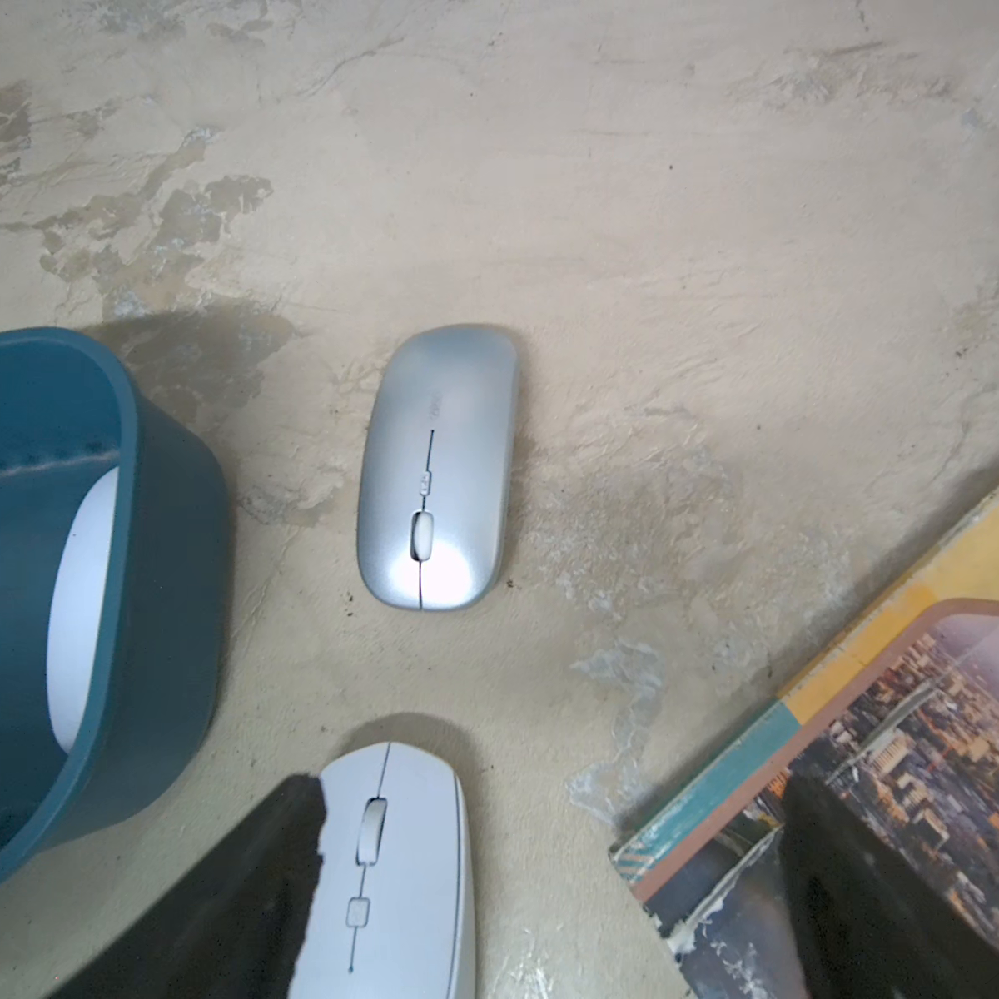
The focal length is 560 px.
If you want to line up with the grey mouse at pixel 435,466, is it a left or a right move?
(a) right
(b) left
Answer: b
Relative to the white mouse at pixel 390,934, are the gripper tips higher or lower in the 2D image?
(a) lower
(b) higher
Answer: b
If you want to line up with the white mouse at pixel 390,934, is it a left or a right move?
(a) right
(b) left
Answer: b
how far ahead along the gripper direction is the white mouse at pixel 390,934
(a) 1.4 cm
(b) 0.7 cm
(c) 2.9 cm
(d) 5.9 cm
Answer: c
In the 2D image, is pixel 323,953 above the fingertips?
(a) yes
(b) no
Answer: b
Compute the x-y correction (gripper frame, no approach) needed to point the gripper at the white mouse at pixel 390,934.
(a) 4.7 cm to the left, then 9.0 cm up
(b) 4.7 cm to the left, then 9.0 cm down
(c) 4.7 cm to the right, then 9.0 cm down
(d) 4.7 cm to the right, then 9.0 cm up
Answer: b
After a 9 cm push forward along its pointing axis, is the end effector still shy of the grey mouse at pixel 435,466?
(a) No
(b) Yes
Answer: b
